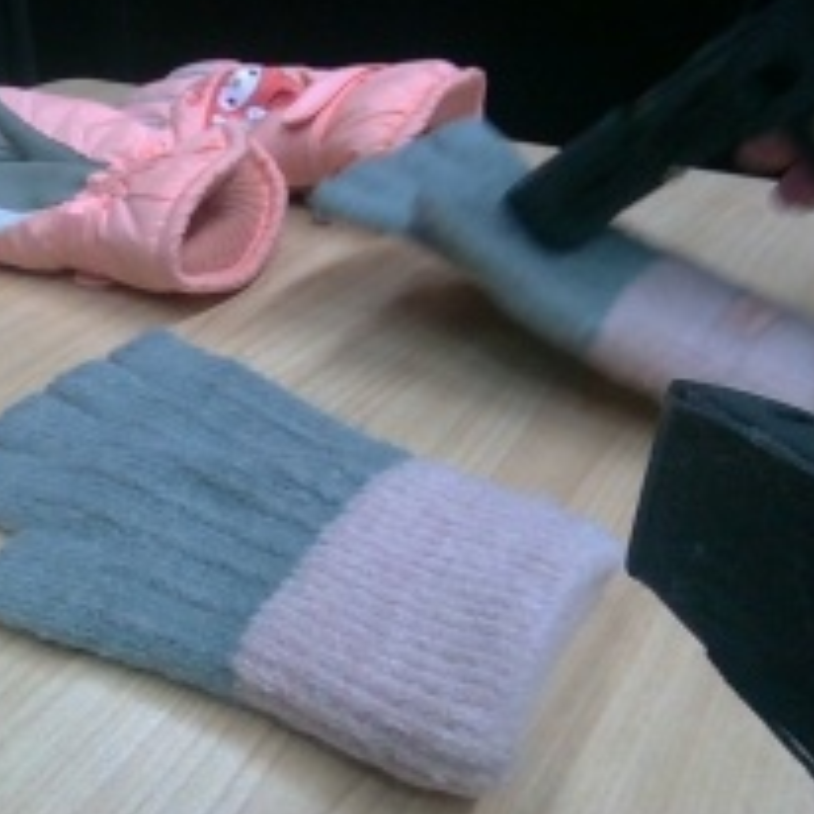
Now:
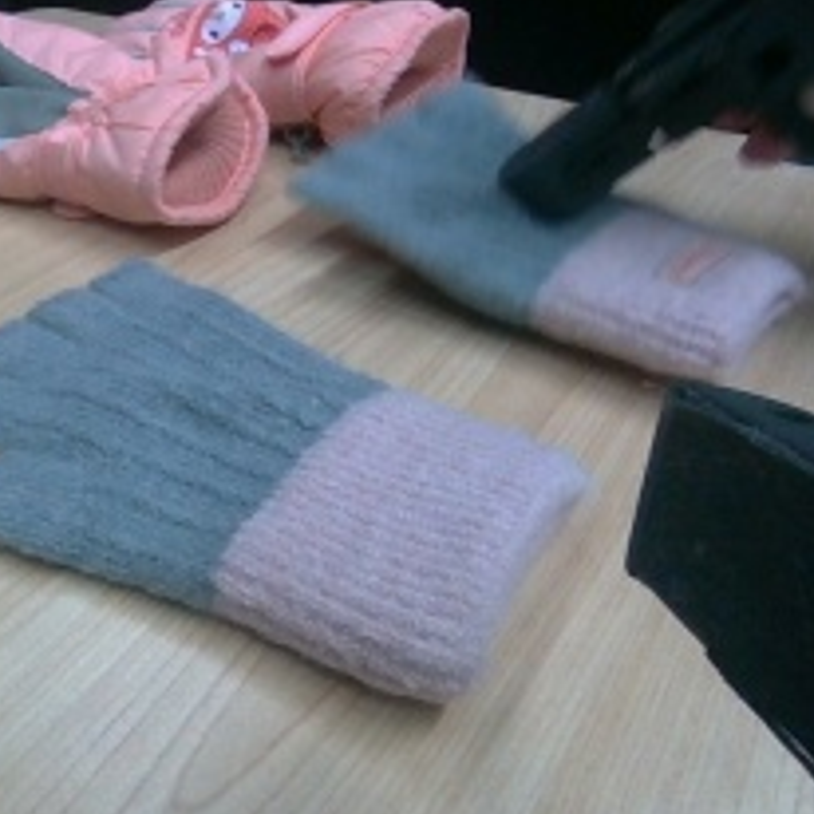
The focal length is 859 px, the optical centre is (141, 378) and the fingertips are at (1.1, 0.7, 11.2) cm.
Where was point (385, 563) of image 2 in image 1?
[409, 646]
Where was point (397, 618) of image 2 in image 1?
[422, 706]
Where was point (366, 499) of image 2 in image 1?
[389, 577]
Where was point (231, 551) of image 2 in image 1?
[250, 634]
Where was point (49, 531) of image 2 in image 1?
[66, 614]
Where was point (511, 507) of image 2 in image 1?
[540, 584]
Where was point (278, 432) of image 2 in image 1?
[298, 507]
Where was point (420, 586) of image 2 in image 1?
[446, 672]
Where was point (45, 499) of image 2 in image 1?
[62, 581]
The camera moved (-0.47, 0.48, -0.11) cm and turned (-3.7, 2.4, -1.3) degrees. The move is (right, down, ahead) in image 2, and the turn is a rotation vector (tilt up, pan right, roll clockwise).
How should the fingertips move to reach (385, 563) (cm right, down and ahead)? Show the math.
Match in image 1: (409, 646)
Lens distortion: small
Corrected for the turn = (409, 646) rotated by (3.7, -2.4, 1.3) degrees = (360, 589)
Shift in y = 589 - 563 = 26 px
Pixels from centre = 589 - 378 = 211 px
Depth = (focal length * move down - pixels from centre * move ahead) / shift = (859 * 0.48 - 211 * (-0.11)) / 26 = (412.32 - (-23.21)) / 26 = 435.53 / 26 = 16.8 cm
Right of the camera = (x - centre x) * depth / focal length = (385 - 141) * 16.8 / 859 = 4.8 cm
Down from the camera = (y - centre y) * depth / focal length = (563 - 378) * 16.8 / 859 = 3.6 cm
Offset = (right, down, depth) - fingertips = (4.8, 3.6, 16.8) - (1.1, 0.7, 11.2) = (3.7, 2.9, 5.6) cm
Between the fingers? no
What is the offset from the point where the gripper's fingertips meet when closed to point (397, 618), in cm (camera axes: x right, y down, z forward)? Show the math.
Match in image 1: (422, 706)
Lens distortion: small, but the point shifts too little to triangulate reliably
Depth by eye: about 15.5 cm
Right of the camera = (x - centre x) * depth / focal length = (397 - 141) * 15.5 / 859 = 4.6 cm
Down from the camera = (y - centre y) * depth / focal length = (618 - 378) * 15.5 / 859 = 4.3 cm
Offset = (right, down, depth) - fingertips = (4.6, 4.3, 15.5) - (1.1, 0.7, 11.2) = (3.5, 3.6, 4.3) cm
Between the fingers? no
